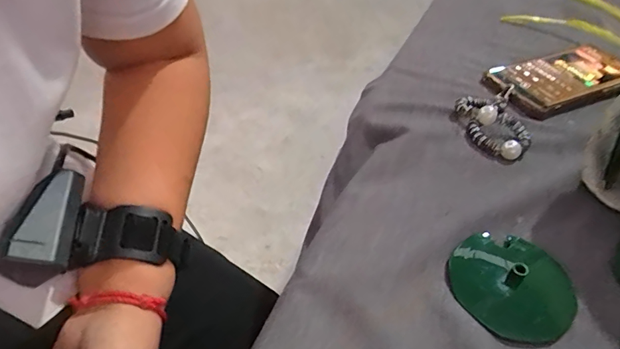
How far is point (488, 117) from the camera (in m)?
0.352
